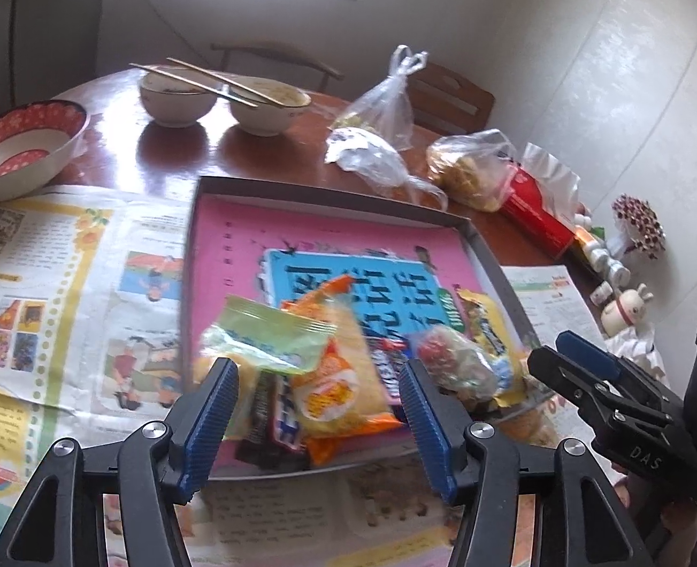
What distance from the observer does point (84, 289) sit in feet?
0.583

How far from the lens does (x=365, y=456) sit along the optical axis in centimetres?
16.5

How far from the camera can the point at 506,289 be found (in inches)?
12.78

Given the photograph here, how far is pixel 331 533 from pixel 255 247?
8.42 inches

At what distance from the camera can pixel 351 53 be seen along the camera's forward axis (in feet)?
3.455

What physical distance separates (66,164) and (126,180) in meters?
0.070

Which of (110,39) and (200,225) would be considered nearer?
(200,225)

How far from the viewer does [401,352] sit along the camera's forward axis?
8.57 inches

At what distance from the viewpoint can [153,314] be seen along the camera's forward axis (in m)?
0.195

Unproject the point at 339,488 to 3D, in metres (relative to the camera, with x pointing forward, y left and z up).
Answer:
(0.175, 0.003, -0.125)

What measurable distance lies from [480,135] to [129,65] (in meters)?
1.192

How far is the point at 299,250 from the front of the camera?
27.4 cm

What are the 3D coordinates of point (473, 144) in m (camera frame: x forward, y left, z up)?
(0.482, -0.208, 0.226)

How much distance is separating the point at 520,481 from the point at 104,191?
0.349m

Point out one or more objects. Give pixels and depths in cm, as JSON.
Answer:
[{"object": "green snack bag", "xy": [265, 341], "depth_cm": 18.3}, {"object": "orange snack pack", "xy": [345, 384], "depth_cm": 16.3}, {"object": "tray", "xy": [329, 194], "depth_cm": 30.2}]

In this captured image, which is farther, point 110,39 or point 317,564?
point 110,39

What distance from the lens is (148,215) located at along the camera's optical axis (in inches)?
9.63

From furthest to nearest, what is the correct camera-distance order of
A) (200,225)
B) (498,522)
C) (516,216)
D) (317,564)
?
(516,216), (200,225), (317,564), (498,522)
